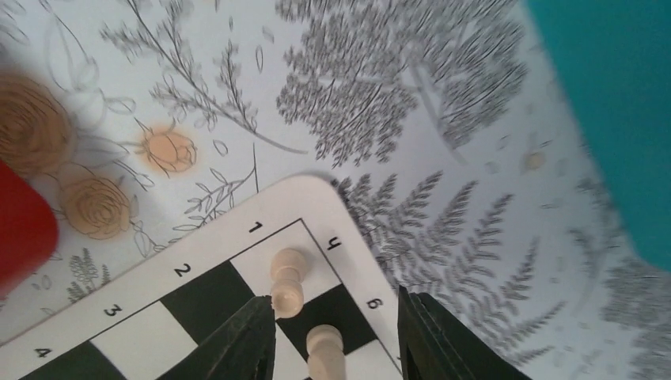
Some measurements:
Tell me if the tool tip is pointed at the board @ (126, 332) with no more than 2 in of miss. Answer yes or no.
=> No.
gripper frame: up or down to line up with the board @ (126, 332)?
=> Down.
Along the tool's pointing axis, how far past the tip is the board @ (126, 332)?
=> 3.7 cm.
